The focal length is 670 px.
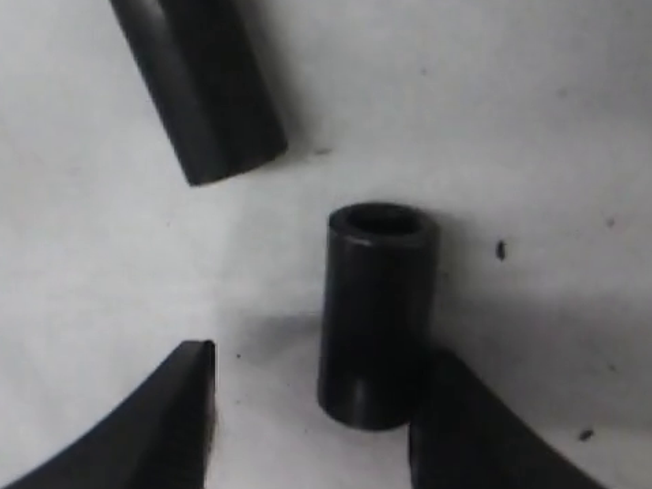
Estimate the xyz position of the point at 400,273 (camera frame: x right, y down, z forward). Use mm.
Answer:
(11, 4, 98)

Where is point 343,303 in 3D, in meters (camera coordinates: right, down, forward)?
(0.003, 0.009, 0.102)

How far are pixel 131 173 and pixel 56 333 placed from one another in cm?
4.1

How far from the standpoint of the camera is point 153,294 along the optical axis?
128 millimetres

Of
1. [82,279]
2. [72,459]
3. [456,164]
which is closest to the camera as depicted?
[72,459]

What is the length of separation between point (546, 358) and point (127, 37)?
3.26 inches

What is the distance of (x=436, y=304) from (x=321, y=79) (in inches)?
1.63

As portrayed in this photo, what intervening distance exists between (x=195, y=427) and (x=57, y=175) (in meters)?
0.05

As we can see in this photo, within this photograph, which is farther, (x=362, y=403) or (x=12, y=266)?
(x=12, y=266)

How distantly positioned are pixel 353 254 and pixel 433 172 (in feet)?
0.06

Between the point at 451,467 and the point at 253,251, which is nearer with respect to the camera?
the point at 451,467

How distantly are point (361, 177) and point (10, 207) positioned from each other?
7.1 centimetres

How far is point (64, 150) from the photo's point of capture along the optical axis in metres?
0.12

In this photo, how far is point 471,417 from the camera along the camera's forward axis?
0.09 meters

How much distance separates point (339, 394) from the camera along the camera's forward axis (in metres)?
0.11

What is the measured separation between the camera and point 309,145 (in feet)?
0.36

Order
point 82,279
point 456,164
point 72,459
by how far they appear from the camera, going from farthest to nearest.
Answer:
point 82,279 → point 456,164 → point 72,459

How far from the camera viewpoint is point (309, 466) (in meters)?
0.13

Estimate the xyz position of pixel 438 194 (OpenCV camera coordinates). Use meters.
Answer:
(0.018, -0.008, 0.106)

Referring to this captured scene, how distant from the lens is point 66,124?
120 mm

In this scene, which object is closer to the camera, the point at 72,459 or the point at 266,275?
the point at 72,459

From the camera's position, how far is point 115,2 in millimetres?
97

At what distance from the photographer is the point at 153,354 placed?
13.3cm
